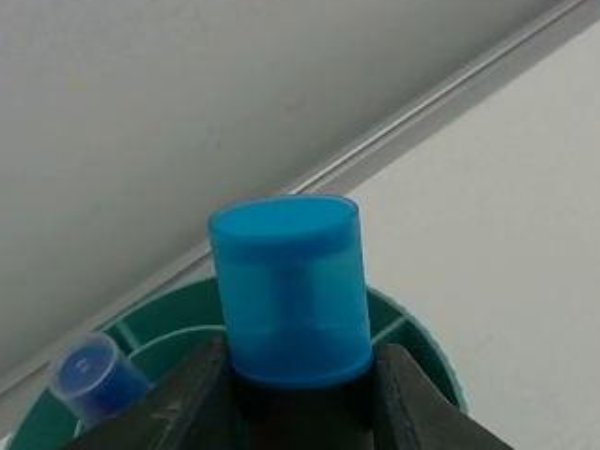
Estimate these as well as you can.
> Is it the surface at (266, 282) or the surface at (440, 109) that's farther from the camera?
The surface at (440, 109).
> Is it the surface at (146, 421) or the surface at (116, 154) that's farther from the camera?
The surface at (116, 154).
> Is it the surface at (171, 241) or the surface at (163, 350) that's farther from the camera?
The surface at (171, 241).
> Estimate how far from the lens the surface at (191, 182) is.
17.8 inches.
> If you stretched a string from the surface at (163, 350) straight to the surface at (266, 282), how long would it be?
4.1 inches.
> Report the point-to-point distance between the surface at (146, 421) and the surface at (440, 109).
16.1 inches.
> distance the surface at (116, 154) and the surface at (191, 182)
2.0 inches.
